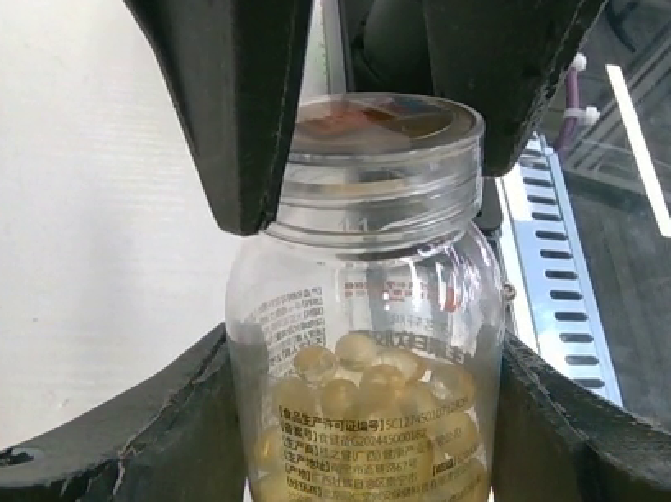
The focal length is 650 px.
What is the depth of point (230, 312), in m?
0.111
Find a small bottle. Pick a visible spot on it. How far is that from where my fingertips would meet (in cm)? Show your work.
Where the fingertips would meet: at (370, 340), depth ~ 14.9 cm
Small bottle: at (366, 304), depth ~ 9.8 cm
Ahead = object depth - fingertip depth = 9.8 - 14.9 = -5.1 cm
Right of the fingertips ~ -0.1 cm
Down from the fingertips ~ -1.2 cm
Distance = sqrt(ahead**2 + right**2 + down**2) = sqrt((-5.1)**2 + (-0.1)**2 + (-1.2)**2) = 5.2 cm
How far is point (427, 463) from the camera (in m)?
0.106
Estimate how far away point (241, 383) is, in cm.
11.2
